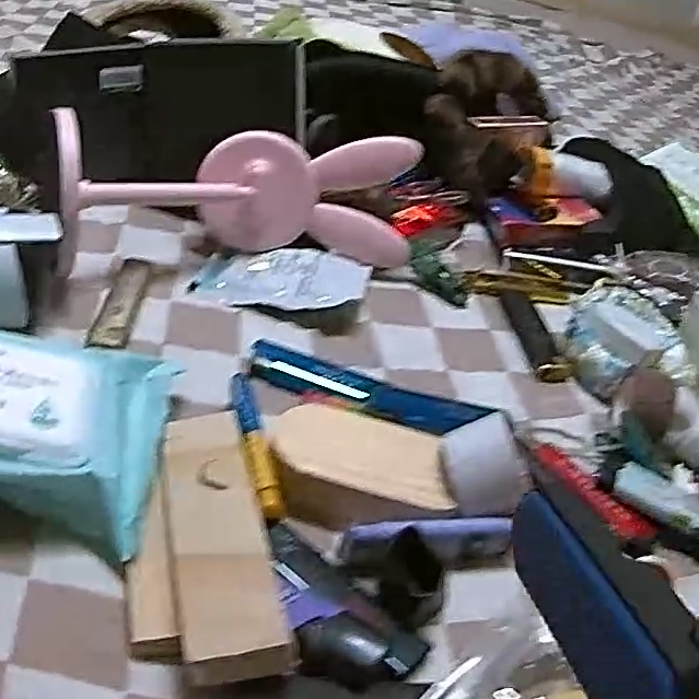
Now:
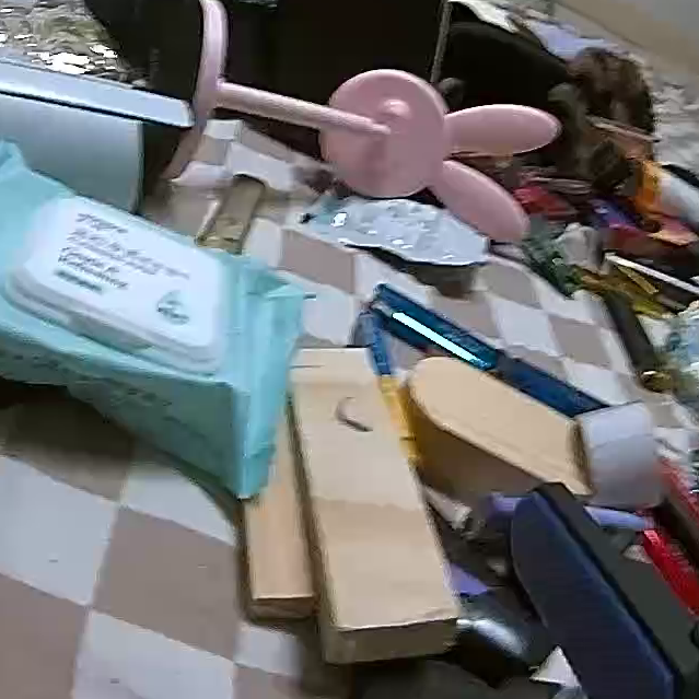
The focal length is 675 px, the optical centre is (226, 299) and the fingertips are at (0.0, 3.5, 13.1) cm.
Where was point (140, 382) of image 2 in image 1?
[25, 481]
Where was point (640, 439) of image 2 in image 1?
[501, 448]
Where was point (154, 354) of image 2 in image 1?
[33, 458]
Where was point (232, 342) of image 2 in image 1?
[100, 433]
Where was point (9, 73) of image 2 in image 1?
out of view
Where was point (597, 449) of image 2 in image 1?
[458, 464]
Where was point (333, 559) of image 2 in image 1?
[187, 604]
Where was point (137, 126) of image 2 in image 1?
[12, 249]
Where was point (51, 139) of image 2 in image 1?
out of view
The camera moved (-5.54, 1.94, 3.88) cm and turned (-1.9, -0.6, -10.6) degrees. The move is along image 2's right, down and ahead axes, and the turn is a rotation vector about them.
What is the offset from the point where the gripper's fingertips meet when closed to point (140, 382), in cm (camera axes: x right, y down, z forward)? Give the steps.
Match in image 1: (25, 481)
Lens distortion: too large to triangulate
Depth by eye ≈ 19.2 cm
Right of the camera = (x − centre x) × depth ÷ focal length = (140 − 226) × 19.2 ÷ 675 = -2.4 cm
Down from the camera = (y − centre y) × depth ÷ focal length = (382 − 299) × 19.2 ÷ 675 = 2.4 cm
From the fingertips = (right, down, depth) − fingertips = (-2.4, 2.4, 19.2) − (0.0, 3.5, 13.1) = (-2.4, -1.1, 6.1) cm
Between the fingers? no
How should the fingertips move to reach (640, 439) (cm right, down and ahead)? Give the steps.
Match in image 1: (501, 448)
Lens distortion: too large to triangulate
Depth by eye ≈ 21.3 cm
Right of the camera ≈ 15.4 cm
Down from the camera ≈ 5.2 cm
From the fingertips = (right, down, depth) − fingertips = (15.4, 5.2, 21.3) − (0.0, 3.5, 13.1) = (15.4, 1.7, 8.2) cm
Between the fingers? no
